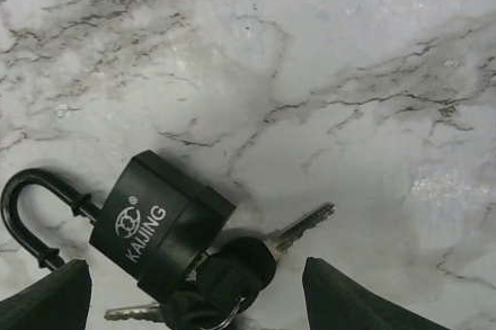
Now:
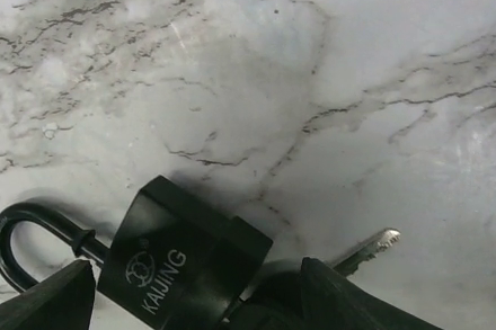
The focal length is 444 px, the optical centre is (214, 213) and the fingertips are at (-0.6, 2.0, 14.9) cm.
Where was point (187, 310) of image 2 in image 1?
[163, 259]
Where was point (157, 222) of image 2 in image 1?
[144, 183]
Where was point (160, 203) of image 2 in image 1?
[148, 168]
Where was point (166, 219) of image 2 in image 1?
[152, 181]
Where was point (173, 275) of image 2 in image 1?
[154, 227]
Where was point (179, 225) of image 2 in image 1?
[162, 187]
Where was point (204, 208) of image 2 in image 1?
[183, 176]
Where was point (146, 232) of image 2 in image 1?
[135, 191]
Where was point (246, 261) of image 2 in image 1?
[213, 218]
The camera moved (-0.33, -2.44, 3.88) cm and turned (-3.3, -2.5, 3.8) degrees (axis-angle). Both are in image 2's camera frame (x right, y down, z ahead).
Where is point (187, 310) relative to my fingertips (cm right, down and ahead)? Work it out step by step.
Match in image 1: (163, 259)
Lens distortion: small
Without the rotation = (163, 259) rotated by (3.3, 2.5, -3.8) degrees = (185, 236)
Parallax in y = 236 − 310 = -74 px
Pixels from centre = 236 − 213 = 23 px
Depth = (focal length × move down − pixels from centre × move ahead) / parallax = (444 × (-2.44) − 23 × 3.88) / (-74) = (-1083.36 − 89.24) / (-74) = -1172.6 / (-74) = 15.8 cm
Right of the camera = (x − centre x) × depth / focal length = (187 − 214) × 15.8 / 444 = -1.0 cm
Down from the camera = (y − centre y) × depth / focal length = (310 − 213) × 15.8 / 444 = 3.5 cm
Offset = (right, down, depth) − fingertips = (-1.0, 3.5, 15.8) − (-0.6, 2.0, 14.9) = (-0.4, 1.5, 0.9) cm
Would the fingertips close on that exact spot? maybe
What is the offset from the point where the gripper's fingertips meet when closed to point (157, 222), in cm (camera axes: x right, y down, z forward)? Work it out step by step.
Match in image 1: (144, 183)
Lens distortion: small
Without the rotation = (144, 183) rotated by (3.3, 2.5, -3.8) degrees = (161, 162)
Parallax in y = 162 − 222 = -60 px
Pixels from centre = 162 − 213 = -51 px
Depth = (focal length × move down − pixels from centre × move ahead) / parallax = (444 × (-2.44) − (-51) × 3.88) / (-60) = (-1083.36 − (-197.88)) / (-60) = -885.48 / (-60) = 14.8 cm
Right of the camera = (x − centre x) × depth / focal length = (157 − 214) × 14.8 / 444 = -1.9 cm
Down from the camera = (y − centre y) × depth / focal length = (222 − 213) × 14.8 / 444 = 0.3 cm
Offset = (right, down, depth) − fingertips = (-1.9, 0.3, 14.8) − (-0.6, 2.0, 14.9) = (-1.3, -1.7, -0.1) cm
Would the fingertips close on that exact spot? maybe
